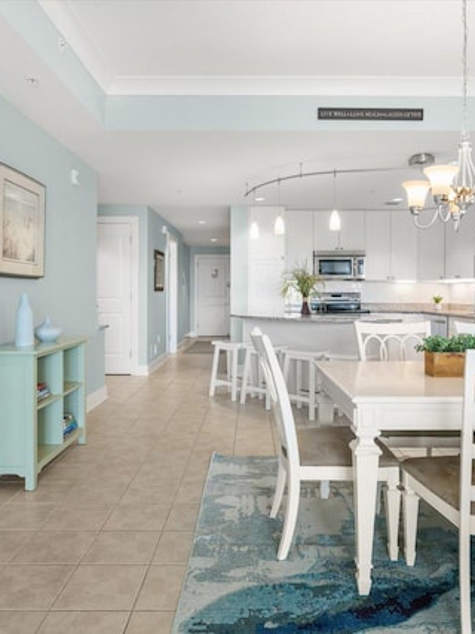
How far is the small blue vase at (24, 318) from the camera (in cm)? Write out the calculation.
Edges: (24, 293), (24, 348)
Real span ≈ 31.2 cm
Span in the image = 348 - 293 = 55 px
Focal length ≈ 500 px
Depth = focal length * real span / span in the image = 500 * 31.2 / 55 = 283.6 cm
